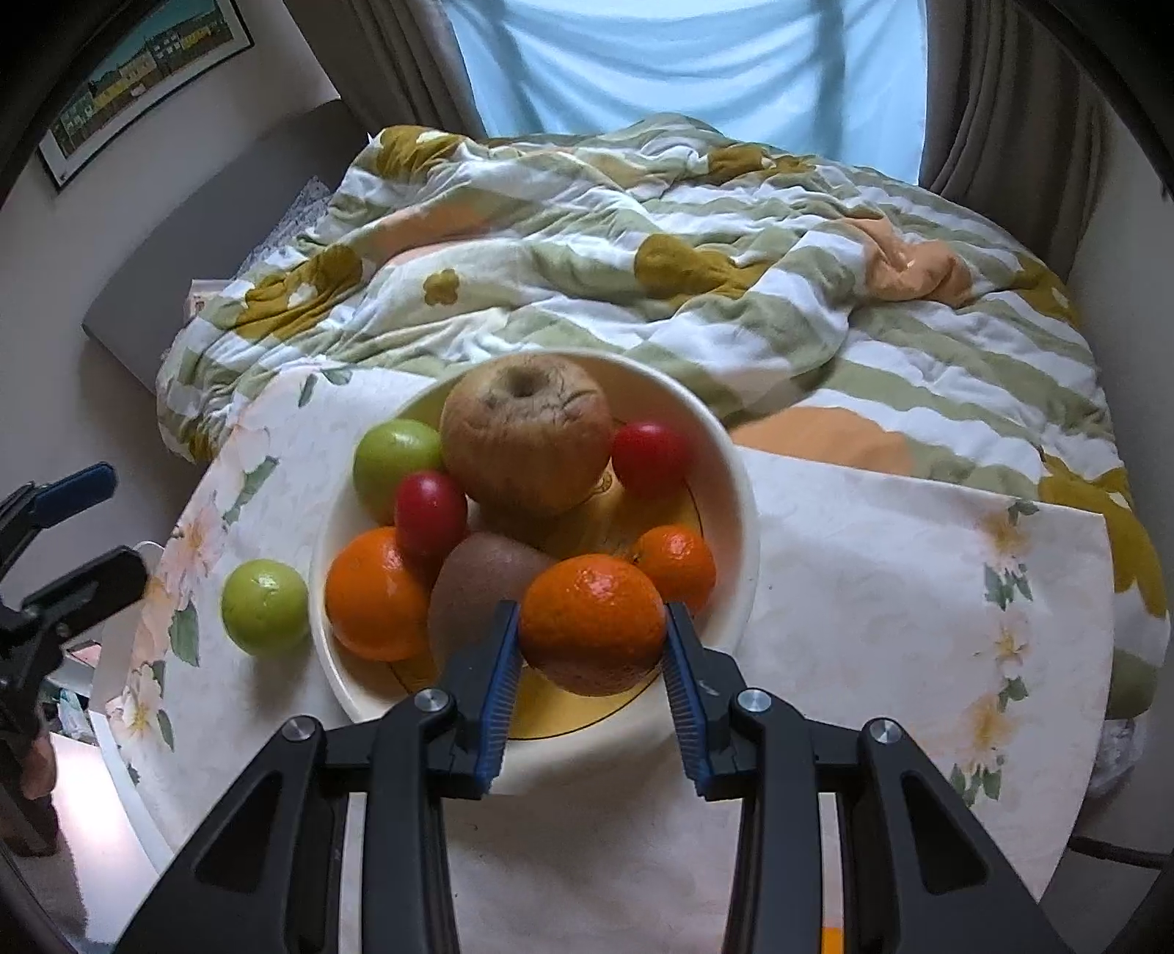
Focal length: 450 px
Straight-line distance, the bowl at pixel <560, 733> to the larger orange at pixel <593, 614>: 9 centimeters.
The true width of the larger orange at pixel <593, 614> is 3 centimeters.
Measured from the camera, the larger orange at pixel <593, 614> is 10 centimeters away.
